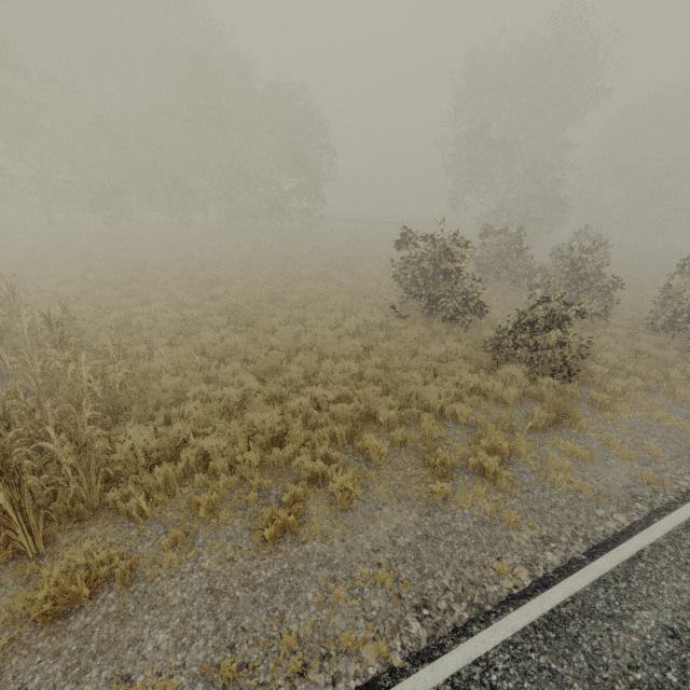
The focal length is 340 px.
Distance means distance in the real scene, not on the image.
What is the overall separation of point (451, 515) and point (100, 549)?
193 inches

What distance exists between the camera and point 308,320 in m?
12.7

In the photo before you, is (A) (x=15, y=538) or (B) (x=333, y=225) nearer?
(A) (x=15, y=538)

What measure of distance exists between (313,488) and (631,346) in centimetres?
1341

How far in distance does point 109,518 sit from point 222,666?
282cm

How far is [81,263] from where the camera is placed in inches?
691

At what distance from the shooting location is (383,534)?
513cm

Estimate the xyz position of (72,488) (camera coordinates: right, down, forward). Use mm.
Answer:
(-3853, 2037, 4883)

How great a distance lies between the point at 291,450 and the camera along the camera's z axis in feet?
21.0

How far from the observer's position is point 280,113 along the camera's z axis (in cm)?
2959

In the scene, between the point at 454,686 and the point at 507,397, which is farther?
the point at 507,397

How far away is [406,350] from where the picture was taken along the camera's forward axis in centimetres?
1059

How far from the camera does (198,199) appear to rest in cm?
2888

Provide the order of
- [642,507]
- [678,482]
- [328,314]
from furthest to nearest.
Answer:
[328,314]
[678,482]
[642,507]

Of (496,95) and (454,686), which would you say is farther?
(496,95)

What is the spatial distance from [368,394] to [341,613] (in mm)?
4767

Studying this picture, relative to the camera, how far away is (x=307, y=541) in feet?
16.2

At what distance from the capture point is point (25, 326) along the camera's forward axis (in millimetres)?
9148

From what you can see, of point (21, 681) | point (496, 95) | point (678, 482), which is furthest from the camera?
point (496, 95)

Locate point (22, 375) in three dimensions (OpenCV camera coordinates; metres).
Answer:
(-6.94, 0.66, 7.42)

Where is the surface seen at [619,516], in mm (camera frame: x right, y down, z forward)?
(4523, 2835, 5688)
